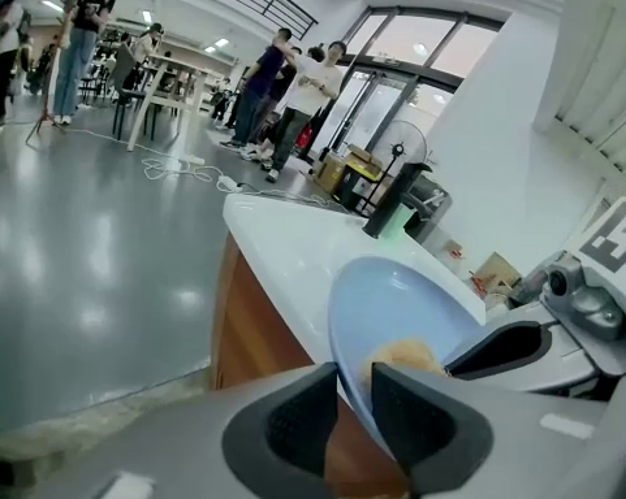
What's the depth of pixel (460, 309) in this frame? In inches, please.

Approx. 7 in.

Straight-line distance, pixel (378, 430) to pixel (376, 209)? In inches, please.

Approx. 16 in.

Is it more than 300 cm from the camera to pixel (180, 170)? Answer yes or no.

No.

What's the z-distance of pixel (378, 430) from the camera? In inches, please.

Approx. 3 in.

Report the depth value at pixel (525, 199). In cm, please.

Approx. 145 cm.

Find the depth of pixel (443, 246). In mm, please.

Approx. 2185 mm.

